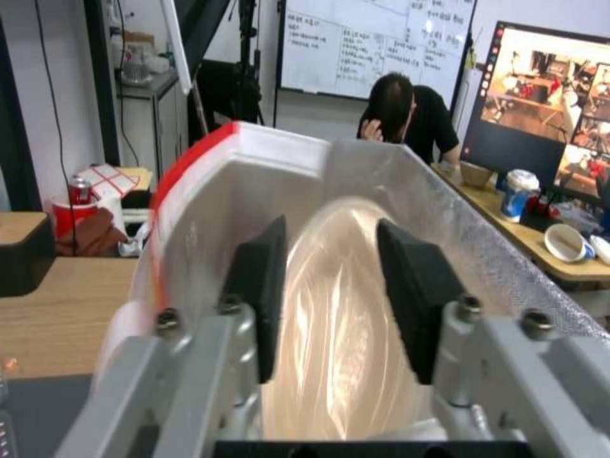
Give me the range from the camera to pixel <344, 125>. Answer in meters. 2.974 m
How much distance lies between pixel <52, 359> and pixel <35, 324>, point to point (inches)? 3.2 in
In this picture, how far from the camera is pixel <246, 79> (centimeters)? 182.8 cm
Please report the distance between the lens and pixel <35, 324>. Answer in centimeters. 49.4 cm
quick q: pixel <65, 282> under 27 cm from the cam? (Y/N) N
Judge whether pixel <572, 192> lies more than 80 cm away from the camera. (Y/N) Y
